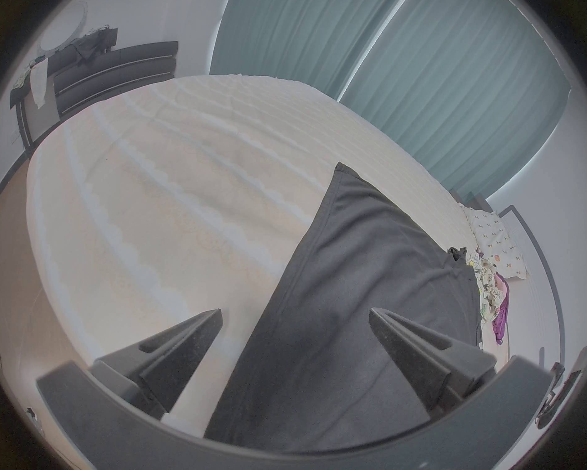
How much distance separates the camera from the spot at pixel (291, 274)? 0.146 meters
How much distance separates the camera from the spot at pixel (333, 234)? 0.189 meters
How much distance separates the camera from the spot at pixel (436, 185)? 0.832 meters
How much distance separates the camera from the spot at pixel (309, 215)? 0.197 meters
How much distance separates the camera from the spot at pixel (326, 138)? 0.367 meters
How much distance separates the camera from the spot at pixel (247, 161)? 0.207 meters
